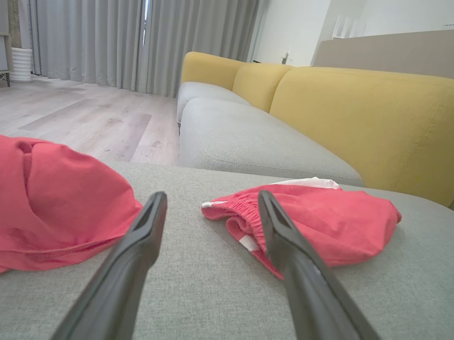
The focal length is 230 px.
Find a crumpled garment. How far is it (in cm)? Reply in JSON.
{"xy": [3, 198], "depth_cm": 15.8}
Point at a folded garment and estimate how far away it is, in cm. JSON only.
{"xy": [324, 222], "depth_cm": 25.9}
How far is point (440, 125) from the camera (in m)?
0.627
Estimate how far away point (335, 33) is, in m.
1.630
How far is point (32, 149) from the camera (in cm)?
17.6
